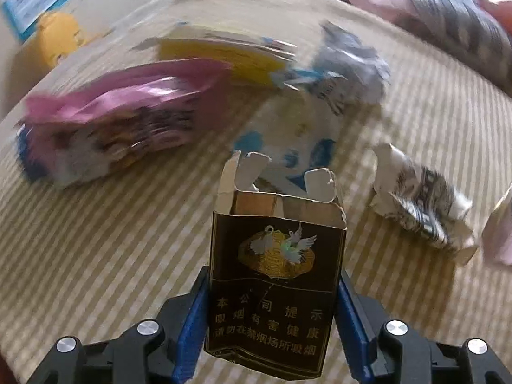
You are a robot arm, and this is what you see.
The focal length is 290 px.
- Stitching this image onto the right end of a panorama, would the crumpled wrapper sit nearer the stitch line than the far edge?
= no
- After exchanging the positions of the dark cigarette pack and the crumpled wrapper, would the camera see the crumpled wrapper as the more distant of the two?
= no
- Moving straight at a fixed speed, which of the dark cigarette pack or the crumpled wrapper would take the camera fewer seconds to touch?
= the dark cigarette pack
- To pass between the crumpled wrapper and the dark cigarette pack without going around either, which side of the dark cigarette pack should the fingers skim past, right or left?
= right
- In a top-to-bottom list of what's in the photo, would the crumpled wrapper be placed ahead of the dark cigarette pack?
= yes
